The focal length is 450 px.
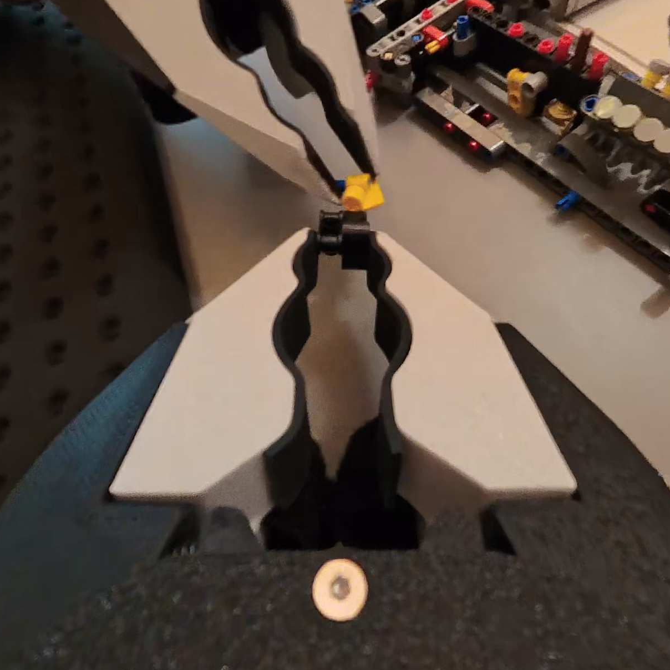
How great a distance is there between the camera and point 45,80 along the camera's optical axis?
0.836 ft

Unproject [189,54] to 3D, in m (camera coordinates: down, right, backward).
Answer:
(-0.091, -0.046, -0.134)

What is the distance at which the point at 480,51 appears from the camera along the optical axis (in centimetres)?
19.5

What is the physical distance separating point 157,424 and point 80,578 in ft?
0.074

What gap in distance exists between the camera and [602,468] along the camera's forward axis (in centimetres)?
6.8

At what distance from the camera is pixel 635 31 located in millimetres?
194

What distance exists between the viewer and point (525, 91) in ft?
0.576

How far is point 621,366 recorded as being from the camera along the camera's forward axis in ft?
0.500

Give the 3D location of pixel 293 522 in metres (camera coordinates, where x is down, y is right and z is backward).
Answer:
(0.061, -0.013, -0.160)

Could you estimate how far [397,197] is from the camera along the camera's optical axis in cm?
19.7

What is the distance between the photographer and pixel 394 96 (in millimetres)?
219

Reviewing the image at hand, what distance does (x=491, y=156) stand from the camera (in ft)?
0.615

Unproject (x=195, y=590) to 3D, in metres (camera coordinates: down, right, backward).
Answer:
(0.028, -0.015, -0.054)
